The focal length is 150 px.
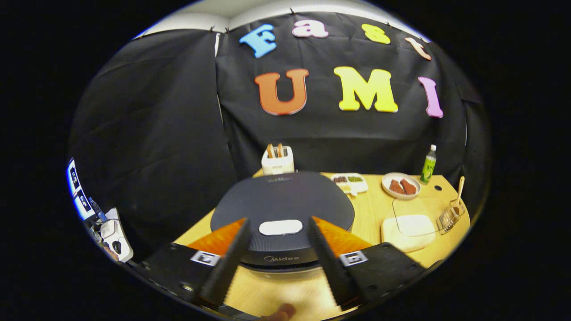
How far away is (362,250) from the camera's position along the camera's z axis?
2.59 inches

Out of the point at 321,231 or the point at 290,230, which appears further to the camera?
the point at 290,230

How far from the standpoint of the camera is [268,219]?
6.32 inches

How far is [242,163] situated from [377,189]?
2.701 feet

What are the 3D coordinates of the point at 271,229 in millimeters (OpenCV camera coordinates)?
(-16, 84, 141)

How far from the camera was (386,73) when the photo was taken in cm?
49.6

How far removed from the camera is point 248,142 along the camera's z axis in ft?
2.87

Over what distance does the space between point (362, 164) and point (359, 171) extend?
5.6cm

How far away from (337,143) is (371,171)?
289 mm

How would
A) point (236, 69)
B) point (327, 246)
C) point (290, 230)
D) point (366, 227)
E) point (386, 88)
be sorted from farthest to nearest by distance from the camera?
point (236, 69) > point (386, 88) > point (366, 227) > point (290, 230) > point (327, 246)

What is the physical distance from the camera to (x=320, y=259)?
8.4cm

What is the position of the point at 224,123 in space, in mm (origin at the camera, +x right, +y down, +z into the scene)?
(-408, -292, 847)

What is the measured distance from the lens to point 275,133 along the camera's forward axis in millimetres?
808

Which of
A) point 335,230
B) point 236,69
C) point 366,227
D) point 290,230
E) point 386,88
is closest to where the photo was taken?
point 335,230

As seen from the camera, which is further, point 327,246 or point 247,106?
point 247,106

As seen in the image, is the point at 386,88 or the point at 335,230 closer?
the point at 335,230

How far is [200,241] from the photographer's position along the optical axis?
0.267 ft

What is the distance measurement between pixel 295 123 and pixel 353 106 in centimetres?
34.2

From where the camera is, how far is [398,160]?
66.2 centimetres

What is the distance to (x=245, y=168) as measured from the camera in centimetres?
95.4

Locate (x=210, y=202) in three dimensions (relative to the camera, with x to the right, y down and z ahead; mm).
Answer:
(-520, 311, 839)

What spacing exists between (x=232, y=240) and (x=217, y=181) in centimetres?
88.3

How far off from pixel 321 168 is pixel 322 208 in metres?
0.67
